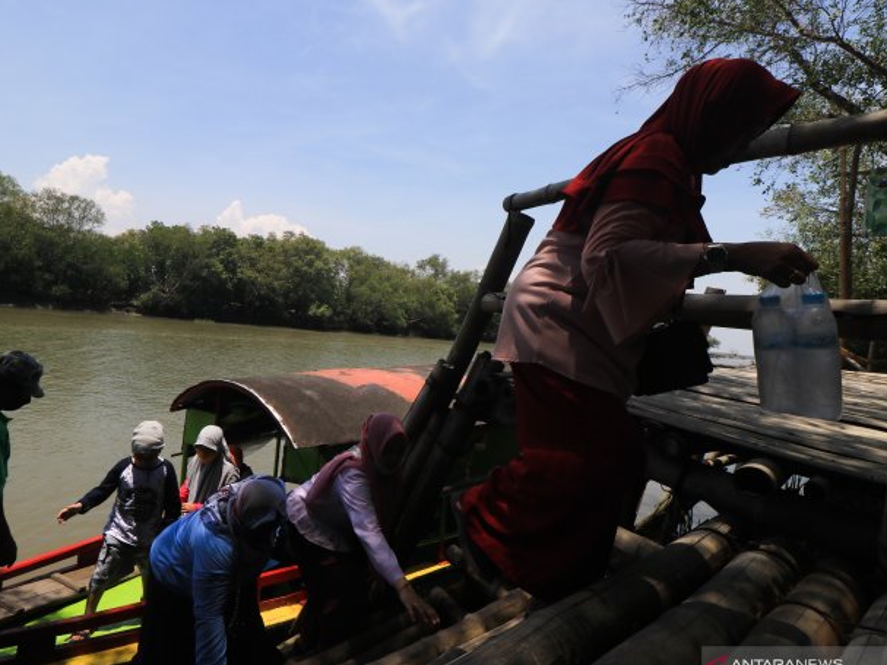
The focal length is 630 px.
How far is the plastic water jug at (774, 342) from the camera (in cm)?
159.6
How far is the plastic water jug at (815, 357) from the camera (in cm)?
156.0
